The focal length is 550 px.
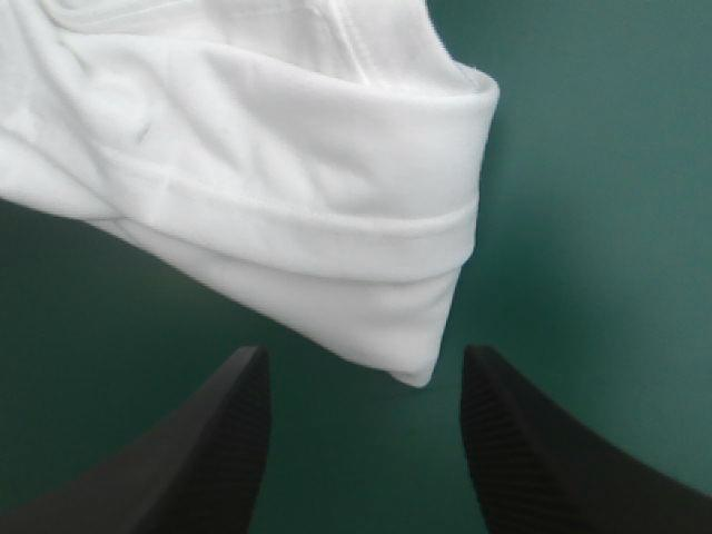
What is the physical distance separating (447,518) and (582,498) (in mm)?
158

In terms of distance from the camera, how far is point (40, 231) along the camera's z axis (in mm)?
249

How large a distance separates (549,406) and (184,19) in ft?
0.586

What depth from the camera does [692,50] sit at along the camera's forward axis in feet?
0.609

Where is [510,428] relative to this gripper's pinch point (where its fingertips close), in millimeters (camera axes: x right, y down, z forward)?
(24, -2, -33)

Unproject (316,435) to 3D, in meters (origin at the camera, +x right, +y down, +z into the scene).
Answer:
(-0.015, 0.077, 0.220)

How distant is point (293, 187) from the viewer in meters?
0.183

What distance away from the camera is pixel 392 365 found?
0.634 feet

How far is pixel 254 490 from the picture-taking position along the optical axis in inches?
4.29

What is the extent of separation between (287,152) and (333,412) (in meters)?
0.104

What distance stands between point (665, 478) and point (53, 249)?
250 mm

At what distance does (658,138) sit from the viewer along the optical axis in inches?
7.48

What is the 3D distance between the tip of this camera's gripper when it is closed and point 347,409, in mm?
100

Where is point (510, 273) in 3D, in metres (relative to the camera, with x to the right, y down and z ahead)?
(0.056, 0.012, 0.201)

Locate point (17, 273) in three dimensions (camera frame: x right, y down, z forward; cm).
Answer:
(-15.4, 1.5, 25.3)

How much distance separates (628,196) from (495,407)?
0.129m

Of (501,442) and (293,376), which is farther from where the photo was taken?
(293,376)

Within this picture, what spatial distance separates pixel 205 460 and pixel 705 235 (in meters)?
0.180

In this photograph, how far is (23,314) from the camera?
25.3 cm

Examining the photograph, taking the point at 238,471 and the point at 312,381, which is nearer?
the point at 238,471

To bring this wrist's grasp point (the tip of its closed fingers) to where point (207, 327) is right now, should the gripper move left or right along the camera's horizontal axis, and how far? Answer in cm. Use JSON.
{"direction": "left", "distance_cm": 6.3}

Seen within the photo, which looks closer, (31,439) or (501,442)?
(501,442)

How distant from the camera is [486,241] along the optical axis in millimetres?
202

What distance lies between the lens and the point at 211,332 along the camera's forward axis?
0.229 meters

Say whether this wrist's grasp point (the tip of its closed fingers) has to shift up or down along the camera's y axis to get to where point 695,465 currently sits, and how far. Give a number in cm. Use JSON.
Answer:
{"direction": "down", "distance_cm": 4.4}
